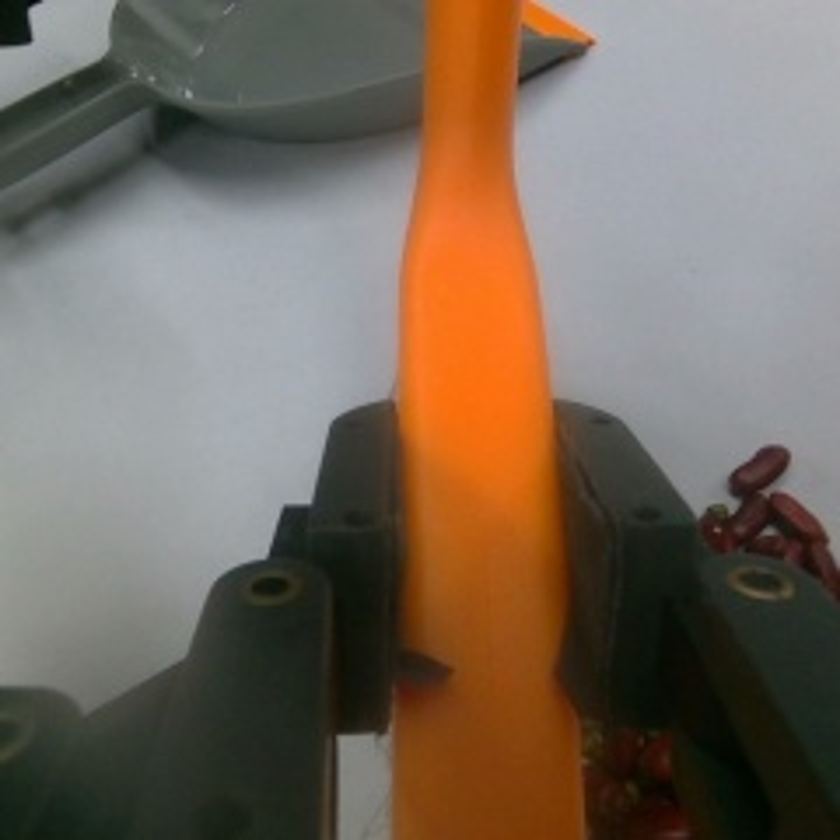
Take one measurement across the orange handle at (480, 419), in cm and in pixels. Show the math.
Real size ≈ 1.8 cm
Edges: (400, 419), (551, 419)
Size in pixels = 551 - 400 = 151 px
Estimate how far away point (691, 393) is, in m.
0.197
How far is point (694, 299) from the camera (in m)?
0.212
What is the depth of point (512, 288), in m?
0.089
